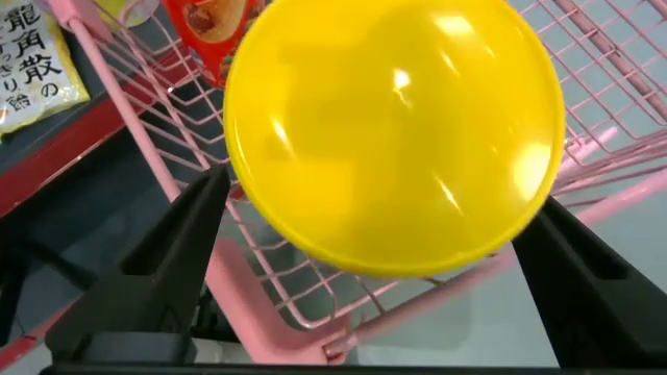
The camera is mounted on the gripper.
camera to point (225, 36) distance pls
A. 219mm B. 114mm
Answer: A
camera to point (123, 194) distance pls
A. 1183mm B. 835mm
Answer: B
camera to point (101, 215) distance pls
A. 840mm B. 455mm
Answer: A
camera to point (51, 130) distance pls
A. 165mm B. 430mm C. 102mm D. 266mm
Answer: B
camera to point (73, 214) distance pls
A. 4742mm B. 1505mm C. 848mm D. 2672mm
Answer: C
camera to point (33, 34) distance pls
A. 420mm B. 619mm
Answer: A
